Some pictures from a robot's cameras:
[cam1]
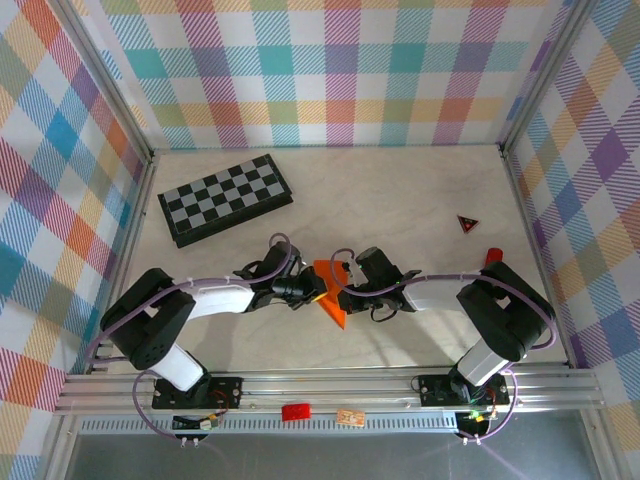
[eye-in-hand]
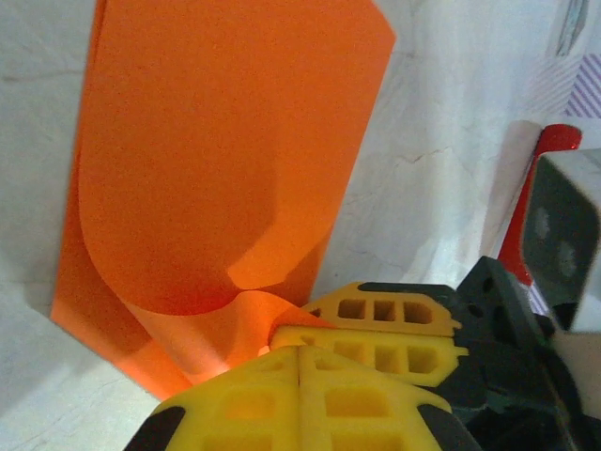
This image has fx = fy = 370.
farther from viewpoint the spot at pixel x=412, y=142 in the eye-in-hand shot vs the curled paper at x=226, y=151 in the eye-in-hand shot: The spot at pixel x=412, y=142 in the eye-in-hand shot.
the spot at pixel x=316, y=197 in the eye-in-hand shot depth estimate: 13.9 centimeters.
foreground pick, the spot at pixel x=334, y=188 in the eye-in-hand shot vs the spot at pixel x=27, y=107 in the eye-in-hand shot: The spot at pixel x=27, y=107 in the eye-in-hand shot.
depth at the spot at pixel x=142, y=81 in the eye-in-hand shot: 8.0 centimeters.
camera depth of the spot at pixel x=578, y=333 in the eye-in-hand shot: 10.4 centimeters.
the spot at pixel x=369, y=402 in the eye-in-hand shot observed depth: 7.1 centimeters.
